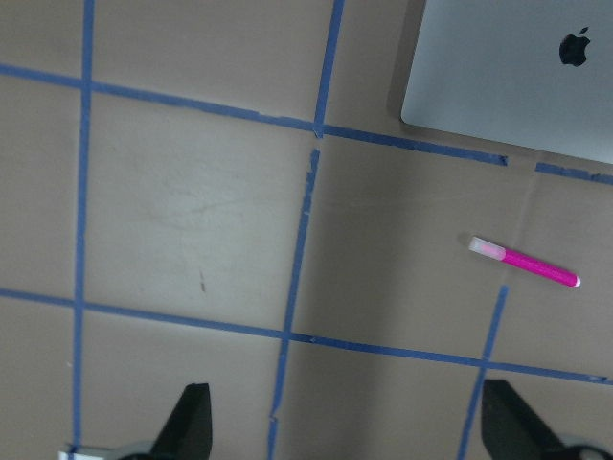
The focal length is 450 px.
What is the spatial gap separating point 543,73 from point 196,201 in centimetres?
37.3

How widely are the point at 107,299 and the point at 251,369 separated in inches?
7.20

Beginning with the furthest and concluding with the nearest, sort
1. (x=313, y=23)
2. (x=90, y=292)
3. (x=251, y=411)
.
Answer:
(x=251, y=411)
(x=90, y=292)
(x=313, y=23)

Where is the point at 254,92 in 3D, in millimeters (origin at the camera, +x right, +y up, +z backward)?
(-60, 135, -446)

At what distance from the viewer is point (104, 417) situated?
0.552 m

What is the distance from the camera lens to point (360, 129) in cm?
45.8

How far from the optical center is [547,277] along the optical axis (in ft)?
1.644

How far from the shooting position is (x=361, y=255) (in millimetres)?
498

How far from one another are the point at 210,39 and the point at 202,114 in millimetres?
71

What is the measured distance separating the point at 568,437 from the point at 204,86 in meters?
0.612

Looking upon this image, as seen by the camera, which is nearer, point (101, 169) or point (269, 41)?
point (269, 41)

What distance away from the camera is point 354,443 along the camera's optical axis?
57.4cm

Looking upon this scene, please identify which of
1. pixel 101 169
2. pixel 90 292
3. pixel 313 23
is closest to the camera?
pixel 313 23

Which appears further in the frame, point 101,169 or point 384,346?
point 384,346

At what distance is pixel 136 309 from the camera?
508 mm

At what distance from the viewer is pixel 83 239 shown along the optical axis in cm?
48.6

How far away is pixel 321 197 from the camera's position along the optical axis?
477 millimetres

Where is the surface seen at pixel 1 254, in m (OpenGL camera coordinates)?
(-0.347, -0.029, -0.495)

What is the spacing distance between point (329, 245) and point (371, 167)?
0.097 meters

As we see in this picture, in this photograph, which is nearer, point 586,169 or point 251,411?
point 586,169

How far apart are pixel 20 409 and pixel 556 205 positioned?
67.7 centimetres

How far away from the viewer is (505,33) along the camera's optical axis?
42.6 centimetres

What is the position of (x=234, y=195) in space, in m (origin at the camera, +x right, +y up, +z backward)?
(-0.085, 0.035, -0.475)
